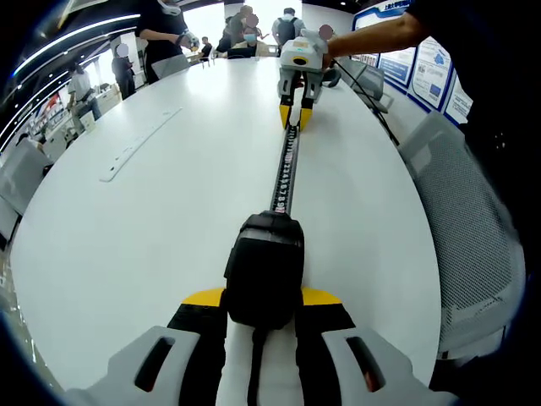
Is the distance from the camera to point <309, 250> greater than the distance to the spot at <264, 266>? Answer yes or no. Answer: Yes.
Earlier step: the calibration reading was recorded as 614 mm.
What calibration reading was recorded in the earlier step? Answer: The recorded calibration reading was 614 mm.
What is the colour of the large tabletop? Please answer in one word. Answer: White
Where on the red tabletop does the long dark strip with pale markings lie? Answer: The tabletop is white rather than red, and the strip runs along it between the two gripper devices.
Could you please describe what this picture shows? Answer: The picture shows a wide-angle indoor view of a long table with a dark marked strip stretched between two gripper devices, with chairs alongside and several people in the background.
